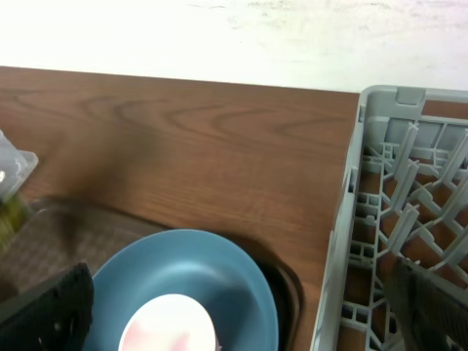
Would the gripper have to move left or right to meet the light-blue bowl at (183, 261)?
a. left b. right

a.

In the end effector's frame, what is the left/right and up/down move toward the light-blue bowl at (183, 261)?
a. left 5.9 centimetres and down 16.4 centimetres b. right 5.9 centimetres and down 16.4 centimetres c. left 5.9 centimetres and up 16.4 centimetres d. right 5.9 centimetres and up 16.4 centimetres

a.

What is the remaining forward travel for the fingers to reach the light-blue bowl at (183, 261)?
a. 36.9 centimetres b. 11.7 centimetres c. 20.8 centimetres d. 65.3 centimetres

c.

